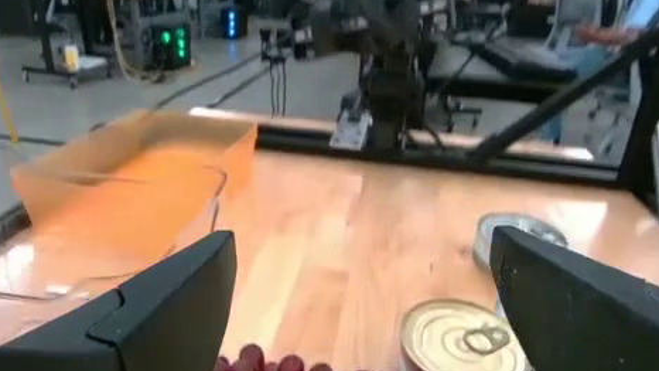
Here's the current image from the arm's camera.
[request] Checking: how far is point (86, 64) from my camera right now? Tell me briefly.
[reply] Measured from the camera, point (86, 64) is 157.2 in away.
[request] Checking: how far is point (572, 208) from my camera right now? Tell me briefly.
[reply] Measured from the camera, point (572, 208) is 23.8 in away.
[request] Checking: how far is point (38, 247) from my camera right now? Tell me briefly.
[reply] Measured from the camera, point (38, 247) is 17.8 in away.
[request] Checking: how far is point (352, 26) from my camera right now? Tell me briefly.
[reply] Measured from the camera, point (352, 26) is 18.8 in away.
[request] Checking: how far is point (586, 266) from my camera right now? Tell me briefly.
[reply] Measured from the camera, point (586, 266) is 3.2 in away.
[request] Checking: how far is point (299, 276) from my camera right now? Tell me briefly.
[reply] Measured from the camera, point (299, 276) is 17.5 in away.
